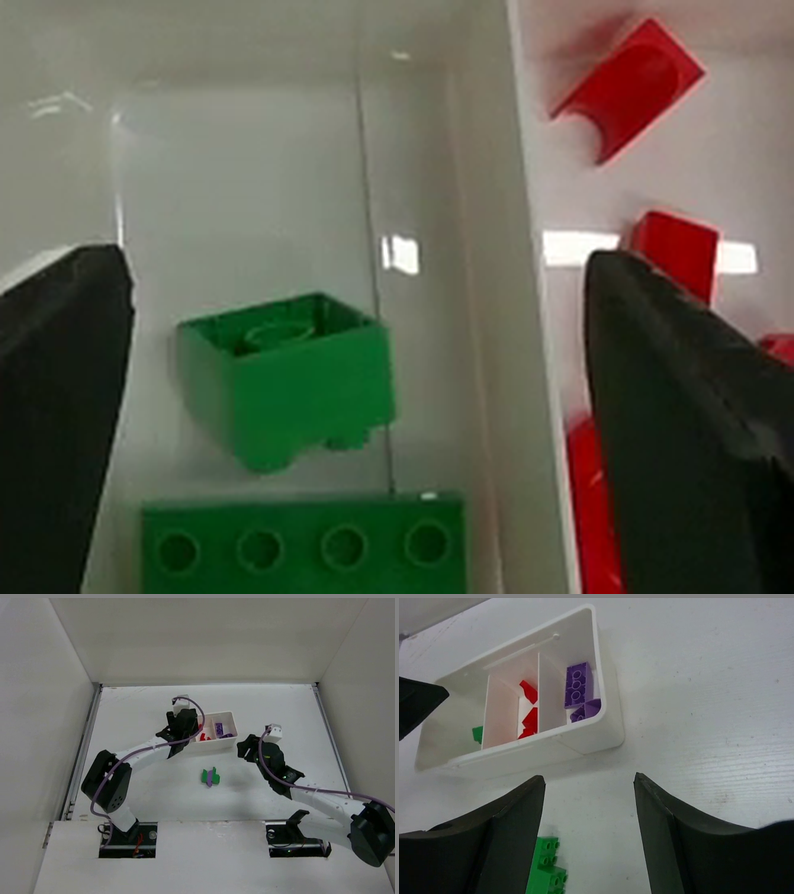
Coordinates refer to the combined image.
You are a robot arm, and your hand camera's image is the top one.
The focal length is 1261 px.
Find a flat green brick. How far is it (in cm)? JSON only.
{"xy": [303, 586], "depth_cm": 24.0}
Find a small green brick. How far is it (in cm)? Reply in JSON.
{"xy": [284, 379], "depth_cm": 23.3}
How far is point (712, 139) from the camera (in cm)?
27.6
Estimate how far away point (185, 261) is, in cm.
26.2
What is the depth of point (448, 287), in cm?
26.5
